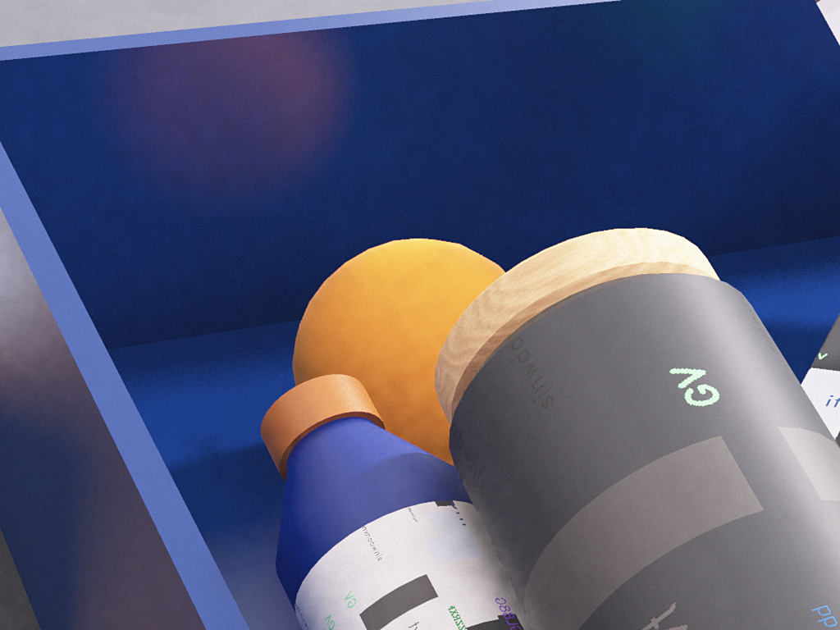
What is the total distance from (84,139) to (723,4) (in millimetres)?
237

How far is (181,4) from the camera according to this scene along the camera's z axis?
254.4 cm

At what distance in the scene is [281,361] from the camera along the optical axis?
723 millimetres

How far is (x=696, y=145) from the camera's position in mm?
776

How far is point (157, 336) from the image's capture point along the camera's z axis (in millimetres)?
723

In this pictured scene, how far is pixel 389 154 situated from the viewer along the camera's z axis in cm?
72.0

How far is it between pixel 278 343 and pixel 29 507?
161 millimetres

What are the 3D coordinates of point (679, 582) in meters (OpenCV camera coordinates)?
(0.053, 0.055, 0.420)

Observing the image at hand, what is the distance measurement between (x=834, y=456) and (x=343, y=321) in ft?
0.691

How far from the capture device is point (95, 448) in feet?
1.663

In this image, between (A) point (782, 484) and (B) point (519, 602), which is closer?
(A) point (782, 484)

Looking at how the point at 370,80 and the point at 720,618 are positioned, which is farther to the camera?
the point at 370,80

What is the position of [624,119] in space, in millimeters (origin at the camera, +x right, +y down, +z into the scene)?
(75, -72, 755)

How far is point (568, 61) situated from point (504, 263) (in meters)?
0.085

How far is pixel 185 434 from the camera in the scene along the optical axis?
683mm

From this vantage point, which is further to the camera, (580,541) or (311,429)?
(311,429)

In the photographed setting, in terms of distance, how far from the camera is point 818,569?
41.7 centimetres
